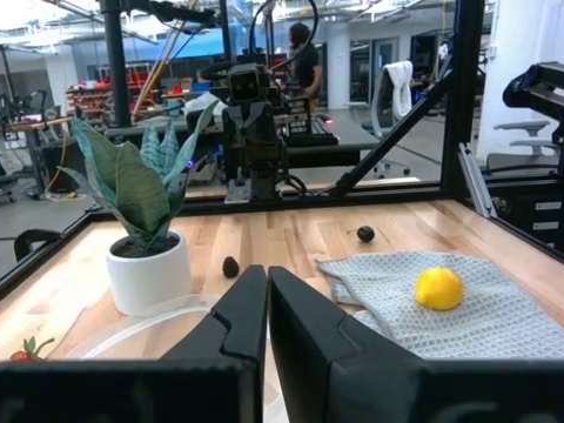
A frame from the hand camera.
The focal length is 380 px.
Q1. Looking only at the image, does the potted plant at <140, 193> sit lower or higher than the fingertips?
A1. higher

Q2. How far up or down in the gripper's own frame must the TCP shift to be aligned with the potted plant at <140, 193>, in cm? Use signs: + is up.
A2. -5.4

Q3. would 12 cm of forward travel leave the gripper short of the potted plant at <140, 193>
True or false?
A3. true

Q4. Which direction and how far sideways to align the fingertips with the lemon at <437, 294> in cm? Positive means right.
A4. +19.1

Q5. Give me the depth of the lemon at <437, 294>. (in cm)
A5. 37.0

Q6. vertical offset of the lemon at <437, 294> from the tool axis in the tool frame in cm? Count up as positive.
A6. -14.3

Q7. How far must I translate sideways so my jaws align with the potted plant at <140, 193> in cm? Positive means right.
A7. -10.3

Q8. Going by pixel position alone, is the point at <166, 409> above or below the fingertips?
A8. below

